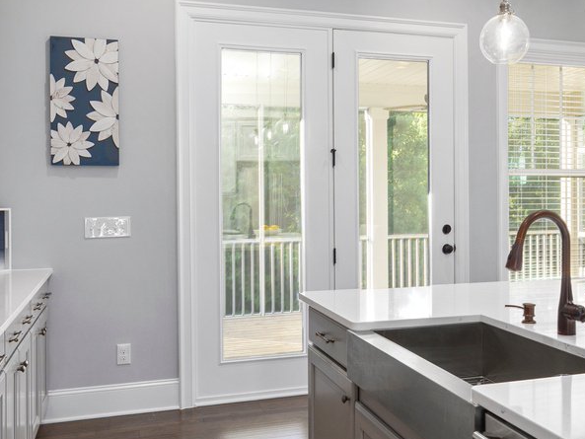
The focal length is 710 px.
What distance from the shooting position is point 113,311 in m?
4.21

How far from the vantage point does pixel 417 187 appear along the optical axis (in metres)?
4.61

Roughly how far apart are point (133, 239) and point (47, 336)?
0.69 metres

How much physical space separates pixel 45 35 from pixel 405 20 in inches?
85.7

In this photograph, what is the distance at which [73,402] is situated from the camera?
4.15 metres

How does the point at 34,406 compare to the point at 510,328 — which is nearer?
the point at 510,328

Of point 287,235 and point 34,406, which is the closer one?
point 34,406

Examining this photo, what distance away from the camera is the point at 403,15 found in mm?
4585

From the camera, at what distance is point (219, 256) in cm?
433

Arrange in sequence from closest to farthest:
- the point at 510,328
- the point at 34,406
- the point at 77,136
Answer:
the point at 510,328
the point at 34,406
the point at 77,136

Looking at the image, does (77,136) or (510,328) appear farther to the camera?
(77,136)

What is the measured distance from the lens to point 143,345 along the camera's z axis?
4247 millimetres

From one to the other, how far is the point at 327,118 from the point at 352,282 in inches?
41.2

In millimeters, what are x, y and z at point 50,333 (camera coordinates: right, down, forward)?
(-1303, 626, 4102)

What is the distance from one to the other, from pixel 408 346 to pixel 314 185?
2150mm

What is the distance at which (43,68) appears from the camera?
4.09 m

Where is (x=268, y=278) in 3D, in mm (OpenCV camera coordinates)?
(-119, 358, 4400)

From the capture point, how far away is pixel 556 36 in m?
4.88

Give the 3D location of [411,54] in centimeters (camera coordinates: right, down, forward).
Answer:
(80, -108, 458)

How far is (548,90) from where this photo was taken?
4.93 meters

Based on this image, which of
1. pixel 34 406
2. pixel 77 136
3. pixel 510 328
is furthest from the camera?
pixel 77 136

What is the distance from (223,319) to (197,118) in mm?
1203

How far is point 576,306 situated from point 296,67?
276cm
